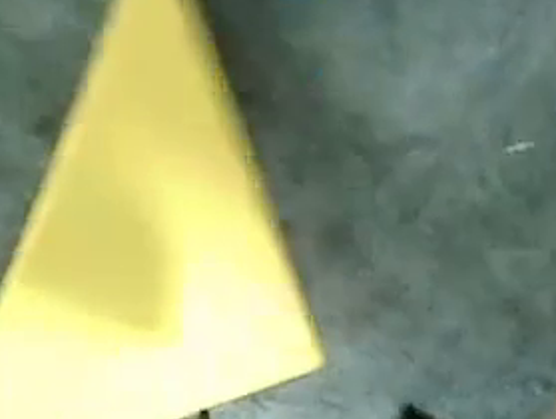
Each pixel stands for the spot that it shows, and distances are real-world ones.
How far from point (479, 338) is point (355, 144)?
44mm

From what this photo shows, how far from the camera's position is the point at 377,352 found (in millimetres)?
153

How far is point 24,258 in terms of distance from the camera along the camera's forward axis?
0.433ft

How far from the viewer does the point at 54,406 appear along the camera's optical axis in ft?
0.466

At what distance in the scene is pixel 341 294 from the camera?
0.147 meters

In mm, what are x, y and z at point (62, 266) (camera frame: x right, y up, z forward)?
(-31, -8, 133)

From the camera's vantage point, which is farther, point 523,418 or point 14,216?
point 523,418

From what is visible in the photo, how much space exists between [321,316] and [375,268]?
0.039 ft

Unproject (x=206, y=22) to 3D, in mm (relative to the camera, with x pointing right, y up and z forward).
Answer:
(-10, 25, 125)

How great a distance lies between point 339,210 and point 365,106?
1.7 centimetres

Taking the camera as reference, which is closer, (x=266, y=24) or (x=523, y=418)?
(x=266, y=24)

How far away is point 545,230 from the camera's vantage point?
148 millimetres

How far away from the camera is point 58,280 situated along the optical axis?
133 millimetres

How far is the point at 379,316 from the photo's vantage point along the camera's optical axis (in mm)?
150

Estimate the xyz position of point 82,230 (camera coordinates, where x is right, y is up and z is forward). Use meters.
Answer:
(-0.028, -0.003, 0.131)

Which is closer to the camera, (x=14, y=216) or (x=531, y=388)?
(x=14, y=216)

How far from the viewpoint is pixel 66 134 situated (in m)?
0.126

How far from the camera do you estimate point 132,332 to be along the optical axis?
0.451 feet

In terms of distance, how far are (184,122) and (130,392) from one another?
45 mm

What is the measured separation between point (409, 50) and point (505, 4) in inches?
0.59
